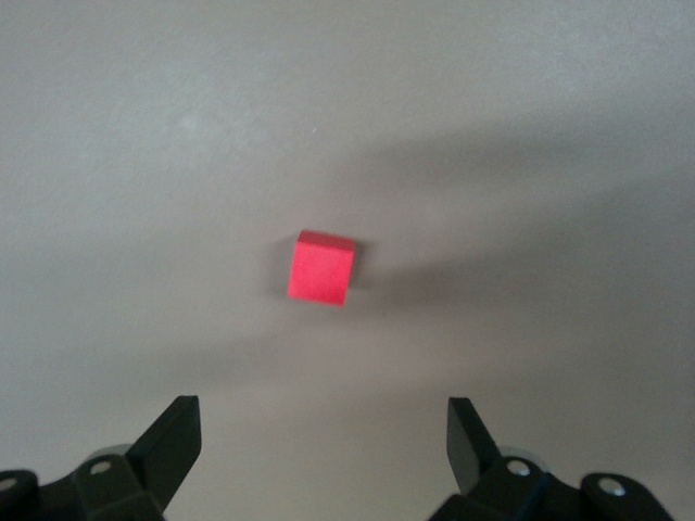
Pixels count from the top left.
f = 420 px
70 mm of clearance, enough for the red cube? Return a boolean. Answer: True
